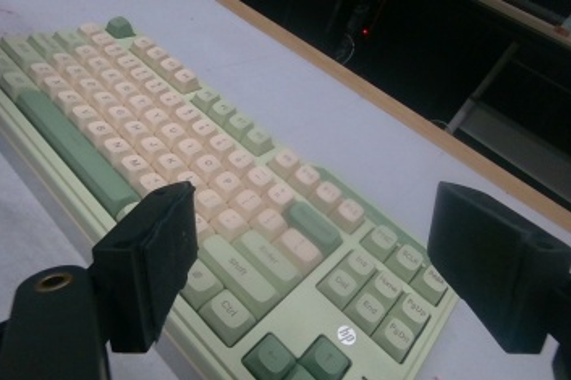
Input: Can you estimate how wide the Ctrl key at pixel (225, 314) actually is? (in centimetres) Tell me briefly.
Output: Somewhere near 2.2 cm.
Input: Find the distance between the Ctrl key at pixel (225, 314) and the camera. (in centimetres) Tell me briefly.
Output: Looks like 16.5 cm.
